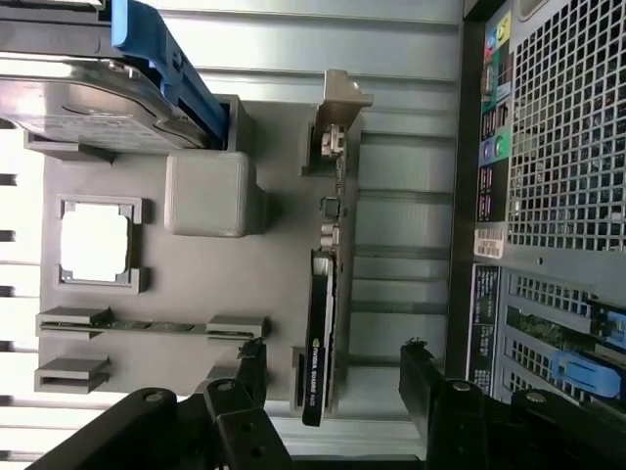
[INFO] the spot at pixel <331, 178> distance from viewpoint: 27 cm.
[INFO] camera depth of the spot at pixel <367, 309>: 27 cm.
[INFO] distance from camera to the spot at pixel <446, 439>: 8 cm.
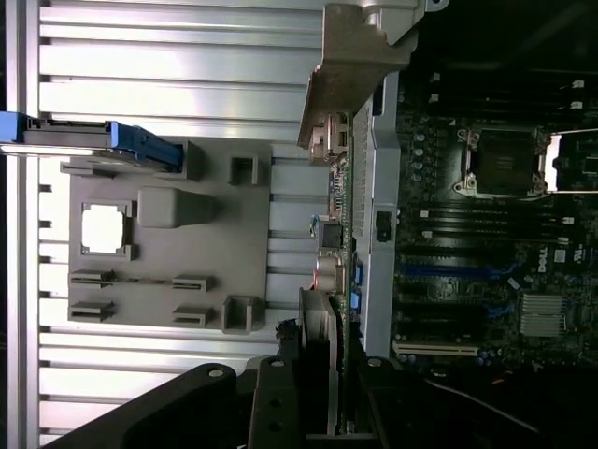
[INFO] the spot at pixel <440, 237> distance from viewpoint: 38 cm.
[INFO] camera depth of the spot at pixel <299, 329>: 14 cm.
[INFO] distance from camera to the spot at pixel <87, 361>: 41 cm.
